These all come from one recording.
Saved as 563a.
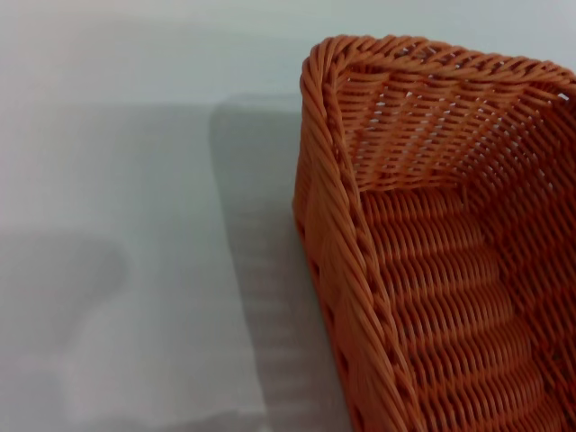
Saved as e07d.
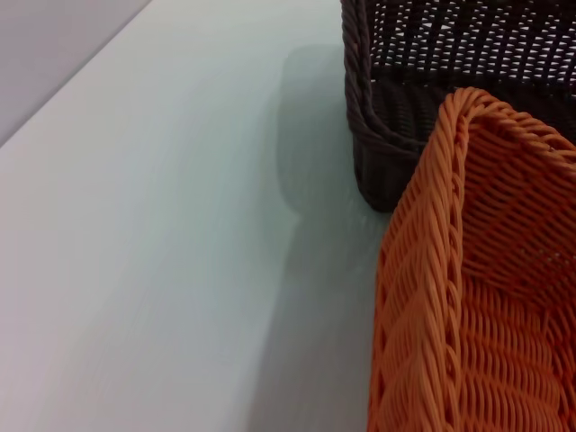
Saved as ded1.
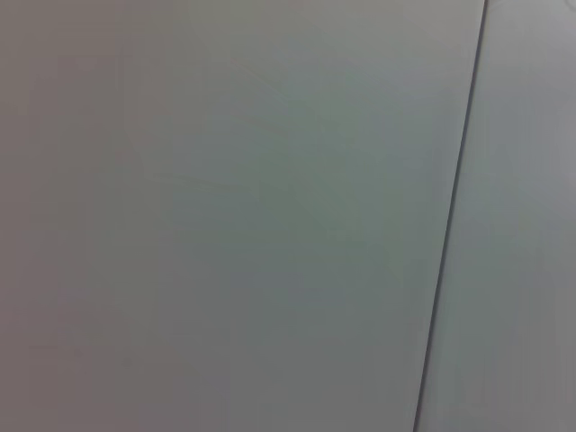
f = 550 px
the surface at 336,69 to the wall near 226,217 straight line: 5.3 inches
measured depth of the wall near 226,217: 13.4 inches
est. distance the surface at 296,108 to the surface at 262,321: 5.6 inches
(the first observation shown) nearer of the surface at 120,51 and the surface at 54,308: the surface at 54,308
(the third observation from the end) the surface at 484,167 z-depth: 14.4 inches
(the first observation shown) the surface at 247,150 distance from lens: 13.2 inches
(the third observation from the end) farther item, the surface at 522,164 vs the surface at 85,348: the surface at 522,164
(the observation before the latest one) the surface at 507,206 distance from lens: 13.1 inches
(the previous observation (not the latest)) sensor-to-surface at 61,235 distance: 14.6 inches
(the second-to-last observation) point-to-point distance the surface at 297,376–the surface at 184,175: 6.8 inches
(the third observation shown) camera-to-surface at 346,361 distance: 15.3 inches
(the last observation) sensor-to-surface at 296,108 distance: 14.5 inches
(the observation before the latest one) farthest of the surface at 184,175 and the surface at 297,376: the surface at 184,175
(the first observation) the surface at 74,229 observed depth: 10.7 inches
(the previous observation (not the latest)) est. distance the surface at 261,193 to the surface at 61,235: 5.5 inches
